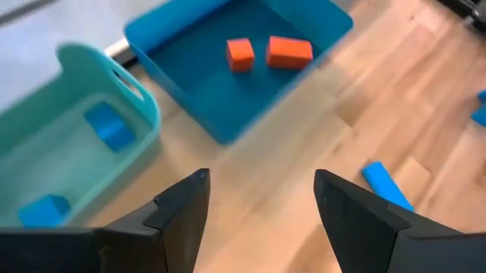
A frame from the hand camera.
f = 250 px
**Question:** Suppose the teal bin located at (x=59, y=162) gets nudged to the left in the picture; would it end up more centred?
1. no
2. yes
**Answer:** 1. no

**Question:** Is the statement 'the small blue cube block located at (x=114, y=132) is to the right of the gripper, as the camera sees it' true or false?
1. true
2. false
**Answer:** 2. false

